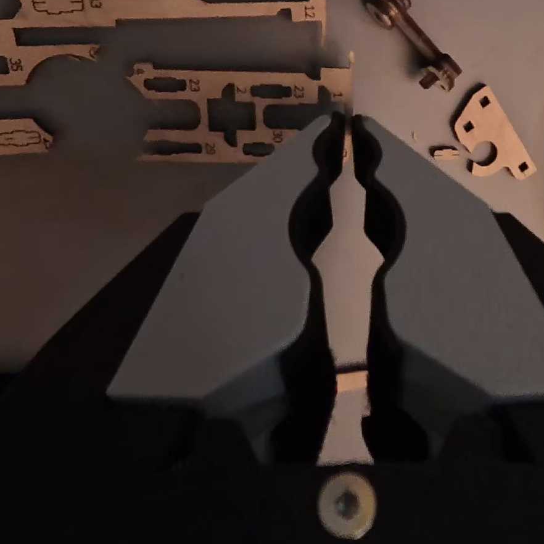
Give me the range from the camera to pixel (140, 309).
3in
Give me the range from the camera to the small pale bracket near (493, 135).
6in
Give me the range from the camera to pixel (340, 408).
8in
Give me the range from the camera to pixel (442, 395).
3in
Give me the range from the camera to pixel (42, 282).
7in
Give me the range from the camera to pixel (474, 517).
2in
